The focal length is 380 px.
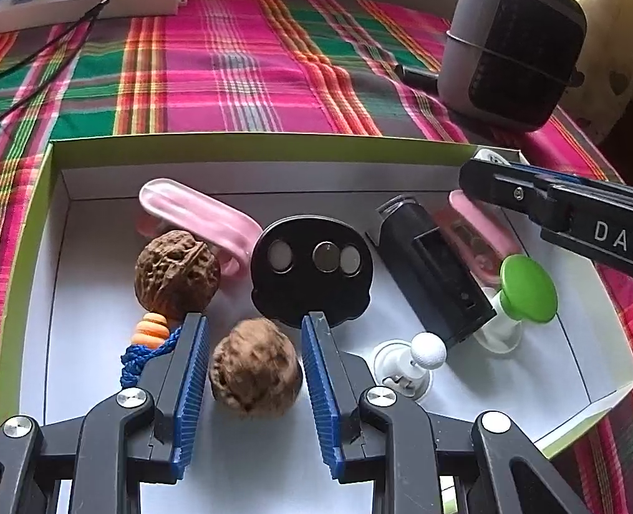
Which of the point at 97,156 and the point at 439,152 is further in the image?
the point at 439,152

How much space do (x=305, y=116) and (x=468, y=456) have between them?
0.659ft

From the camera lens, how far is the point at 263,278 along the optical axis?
0.13 meters

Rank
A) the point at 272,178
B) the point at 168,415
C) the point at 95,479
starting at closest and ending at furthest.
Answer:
the point at 95,479 → the point at 168,415 → the point at 272,178

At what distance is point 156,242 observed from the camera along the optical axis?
119 mm

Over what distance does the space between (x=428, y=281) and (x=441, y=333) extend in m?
0.02

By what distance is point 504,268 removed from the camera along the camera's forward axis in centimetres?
14.6

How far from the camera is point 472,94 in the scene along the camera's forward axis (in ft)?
0.83

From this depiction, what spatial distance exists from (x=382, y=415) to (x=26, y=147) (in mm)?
204

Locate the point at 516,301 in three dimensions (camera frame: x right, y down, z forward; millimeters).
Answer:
(80, 18, 138)

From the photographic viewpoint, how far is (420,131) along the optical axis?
247mm

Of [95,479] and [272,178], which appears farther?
[272,178]

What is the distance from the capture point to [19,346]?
0.09 meters

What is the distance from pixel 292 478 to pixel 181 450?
0.182 ft

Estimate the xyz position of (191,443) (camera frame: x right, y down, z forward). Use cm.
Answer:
(-2.7, 4.3, 7.7)

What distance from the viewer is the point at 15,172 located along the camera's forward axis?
0.14m

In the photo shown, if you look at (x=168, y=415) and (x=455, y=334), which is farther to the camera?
(x=455, y=334)

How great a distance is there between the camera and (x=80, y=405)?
0.10 metres

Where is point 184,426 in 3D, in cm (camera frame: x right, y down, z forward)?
(-2.7, 3.7, 7.4)

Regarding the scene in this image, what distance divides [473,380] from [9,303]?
170 mm

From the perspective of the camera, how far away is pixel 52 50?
8.35 inches

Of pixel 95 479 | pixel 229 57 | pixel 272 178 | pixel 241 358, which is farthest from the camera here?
pixel 229 57

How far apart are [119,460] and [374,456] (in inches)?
1.94
